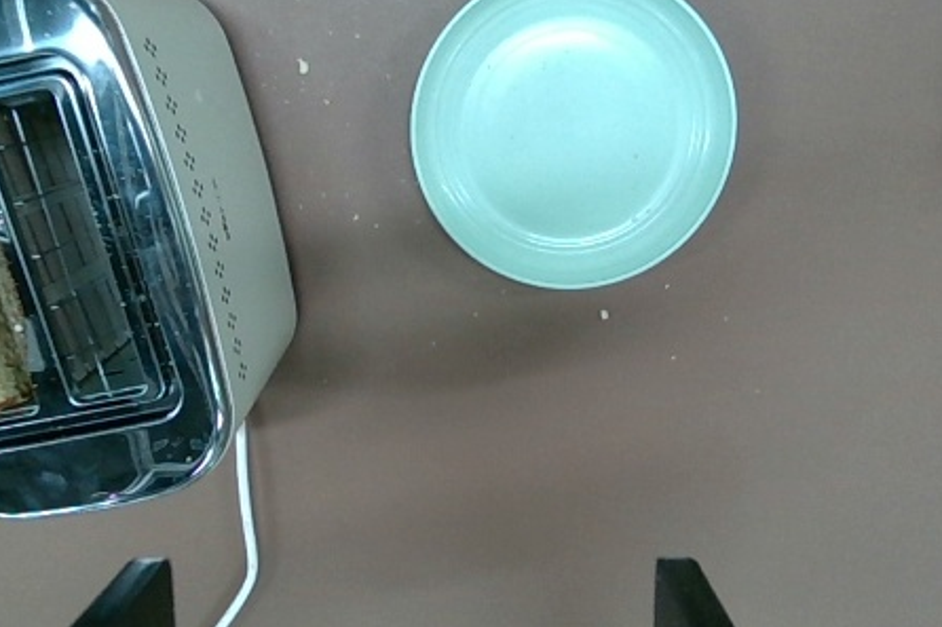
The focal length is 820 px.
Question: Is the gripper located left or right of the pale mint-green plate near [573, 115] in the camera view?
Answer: left

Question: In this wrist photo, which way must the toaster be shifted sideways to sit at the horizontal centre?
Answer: right

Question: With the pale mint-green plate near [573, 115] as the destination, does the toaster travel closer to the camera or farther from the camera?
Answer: farther

